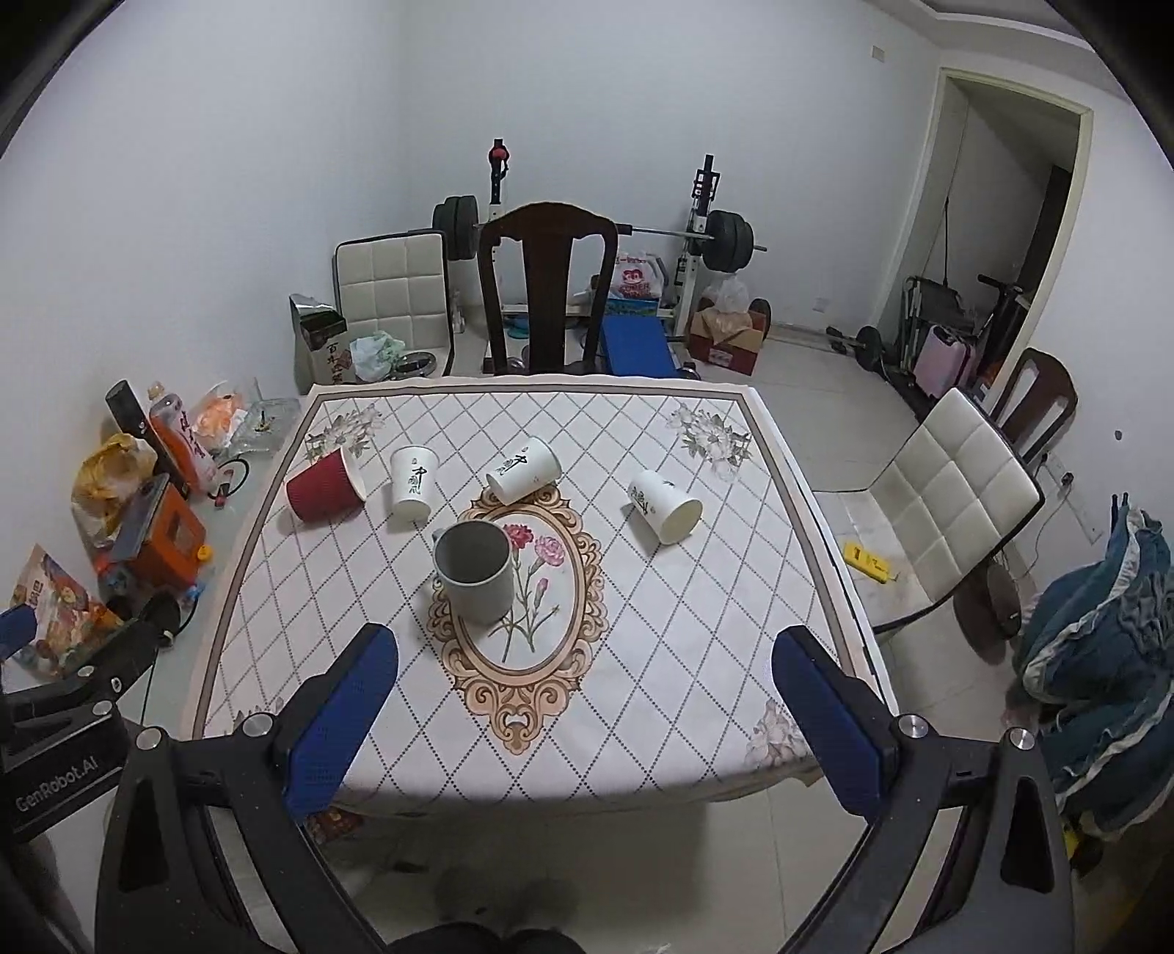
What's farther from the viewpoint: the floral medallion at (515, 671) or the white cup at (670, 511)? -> The white cup is further away.
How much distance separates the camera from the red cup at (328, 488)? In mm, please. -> I'd estimate 552 millimetres.
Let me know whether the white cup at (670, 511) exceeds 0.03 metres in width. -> Yes.
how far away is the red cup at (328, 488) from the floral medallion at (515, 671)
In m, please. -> I'd say 0.35 metres.
